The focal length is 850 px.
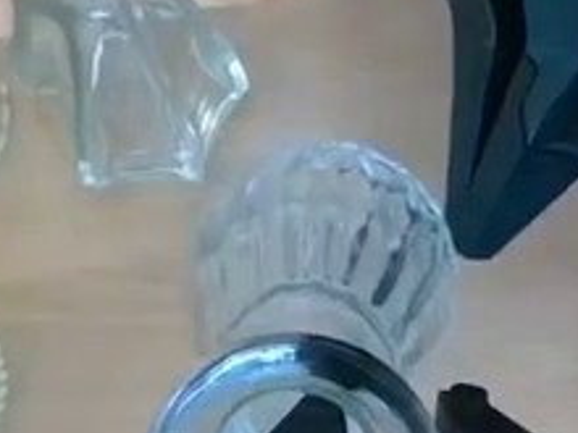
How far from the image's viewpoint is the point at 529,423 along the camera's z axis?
249 mm

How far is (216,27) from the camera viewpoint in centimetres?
26.8

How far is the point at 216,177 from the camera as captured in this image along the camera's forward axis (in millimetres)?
264

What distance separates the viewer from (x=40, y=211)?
0.263m

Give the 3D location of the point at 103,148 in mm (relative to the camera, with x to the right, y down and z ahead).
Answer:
(-57, -20, 266)

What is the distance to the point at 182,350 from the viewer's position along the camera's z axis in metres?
0.254

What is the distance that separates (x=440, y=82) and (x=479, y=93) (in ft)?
0.230

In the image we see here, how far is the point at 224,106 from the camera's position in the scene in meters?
0.269

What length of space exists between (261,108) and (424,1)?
0.206 feet

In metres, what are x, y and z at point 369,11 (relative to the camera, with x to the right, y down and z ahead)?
(0.026, -0.064, 0.275)

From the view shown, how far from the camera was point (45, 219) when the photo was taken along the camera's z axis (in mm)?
263

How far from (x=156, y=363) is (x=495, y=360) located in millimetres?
102

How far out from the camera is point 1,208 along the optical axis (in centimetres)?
26.3

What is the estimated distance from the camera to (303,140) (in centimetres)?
26.6

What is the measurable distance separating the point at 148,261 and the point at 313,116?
0.222ft

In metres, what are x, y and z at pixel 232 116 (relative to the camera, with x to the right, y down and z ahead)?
(-0.017, -0.030, 0.268)

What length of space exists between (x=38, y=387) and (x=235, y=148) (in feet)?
0.306
